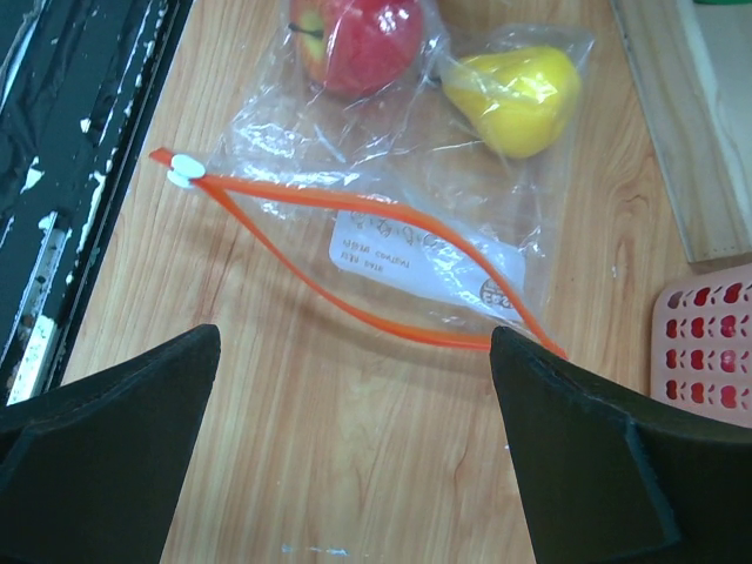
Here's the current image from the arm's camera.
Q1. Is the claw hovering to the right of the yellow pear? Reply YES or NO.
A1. NO

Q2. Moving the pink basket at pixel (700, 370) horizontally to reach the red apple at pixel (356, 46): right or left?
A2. left

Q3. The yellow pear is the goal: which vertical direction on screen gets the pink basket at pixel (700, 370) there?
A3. up

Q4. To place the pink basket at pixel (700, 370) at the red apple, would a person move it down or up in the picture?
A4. up

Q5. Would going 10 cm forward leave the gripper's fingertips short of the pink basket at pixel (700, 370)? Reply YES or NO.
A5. NO

